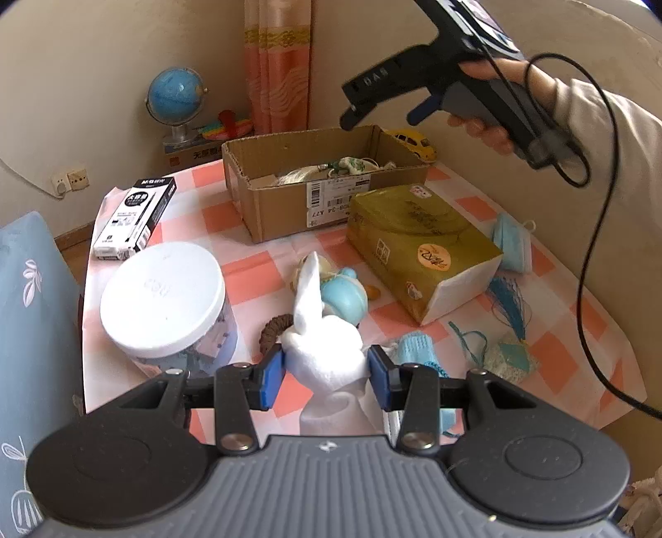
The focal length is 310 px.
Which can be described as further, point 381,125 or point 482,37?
point 381,125

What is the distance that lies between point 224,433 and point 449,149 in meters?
0.553

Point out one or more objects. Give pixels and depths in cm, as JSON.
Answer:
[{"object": "blue toy", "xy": [346, 296], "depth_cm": 23.2}, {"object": "white-lidded jar", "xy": [164, 294], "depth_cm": 19.2}, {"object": "black-and-white carton", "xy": [135, 217], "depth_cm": 32.6}, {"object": "gold tissue pack", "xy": [418, 248], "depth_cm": 24.8}, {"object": "white plush rabbit", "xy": [325, 352], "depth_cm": 13.2}]

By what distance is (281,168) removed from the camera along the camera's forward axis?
0.408 m

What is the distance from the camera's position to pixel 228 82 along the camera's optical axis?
1.007 metres

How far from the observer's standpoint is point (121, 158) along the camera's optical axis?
973 millimetres

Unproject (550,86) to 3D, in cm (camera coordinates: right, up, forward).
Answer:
(16.4, 14.1, 14.7)

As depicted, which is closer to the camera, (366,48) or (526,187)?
(526,187)

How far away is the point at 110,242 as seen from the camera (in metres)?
0.294

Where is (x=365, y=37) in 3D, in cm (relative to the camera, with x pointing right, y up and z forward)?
(8.7, 54.8, 53.8)

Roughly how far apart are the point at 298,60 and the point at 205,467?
0.962 metres

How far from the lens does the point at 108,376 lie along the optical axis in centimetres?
21.2

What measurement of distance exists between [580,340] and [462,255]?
0.635 feet

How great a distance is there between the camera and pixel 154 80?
0.762 metres

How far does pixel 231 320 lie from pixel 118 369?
11.9cm

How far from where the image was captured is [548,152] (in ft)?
0.554

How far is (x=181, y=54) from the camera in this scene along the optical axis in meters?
0.826

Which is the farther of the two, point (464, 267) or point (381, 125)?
point (381, 125)
